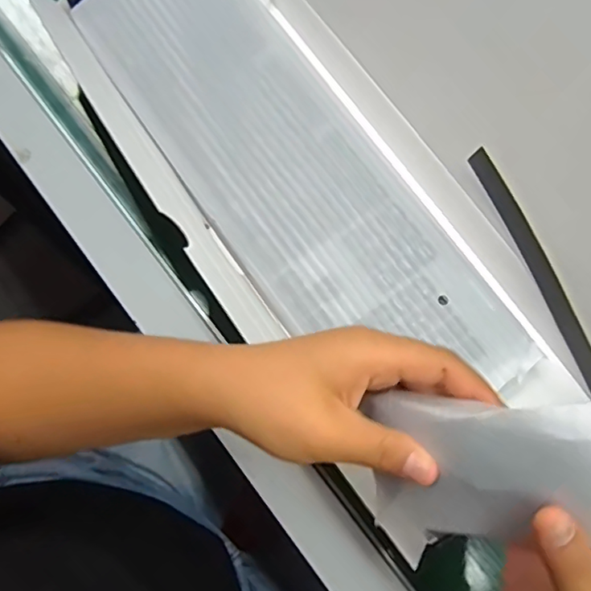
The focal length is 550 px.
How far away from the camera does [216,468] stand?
57.4 centimetres

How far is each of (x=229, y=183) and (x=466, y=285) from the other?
0.197 meters

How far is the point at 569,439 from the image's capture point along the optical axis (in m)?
0.194

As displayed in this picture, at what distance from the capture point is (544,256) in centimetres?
38.5

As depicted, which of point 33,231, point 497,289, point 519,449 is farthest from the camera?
point 33,231

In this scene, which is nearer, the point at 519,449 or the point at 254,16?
the point at 519,449

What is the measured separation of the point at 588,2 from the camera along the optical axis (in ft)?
1.388

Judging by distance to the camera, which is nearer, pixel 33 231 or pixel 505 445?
pixel 505 445

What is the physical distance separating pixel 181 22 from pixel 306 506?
39.7 cm

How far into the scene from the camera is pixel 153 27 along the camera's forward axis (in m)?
0.478

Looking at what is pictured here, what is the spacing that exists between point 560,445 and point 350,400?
88mm

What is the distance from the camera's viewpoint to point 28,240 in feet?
3.515

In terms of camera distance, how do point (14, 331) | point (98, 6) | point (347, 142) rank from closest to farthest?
point (14, 331) < point (347, 142) < point (98, 6)

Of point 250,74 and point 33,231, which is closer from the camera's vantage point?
point 250,74

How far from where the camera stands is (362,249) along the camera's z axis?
0.414 meters

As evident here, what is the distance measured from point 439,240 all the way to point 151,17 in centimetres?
29.9

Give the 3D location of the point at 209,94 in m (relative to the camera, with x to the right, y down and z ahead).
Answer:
(-0.068, -0.162, 0.467)

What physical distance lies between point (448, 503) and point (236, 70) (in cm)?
37.6

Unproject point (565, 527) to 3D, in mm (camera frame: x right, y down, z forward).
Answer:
(102, 87, 195)

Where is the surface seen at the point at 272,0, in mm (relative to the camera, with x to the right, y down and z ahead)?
(-18, -264, 519)

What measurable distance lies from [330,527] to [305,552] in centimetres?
2.3

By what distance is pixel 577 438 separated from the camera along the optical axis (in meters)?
0.193

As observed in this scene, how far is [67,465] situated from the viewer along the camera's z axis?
49.7 cm
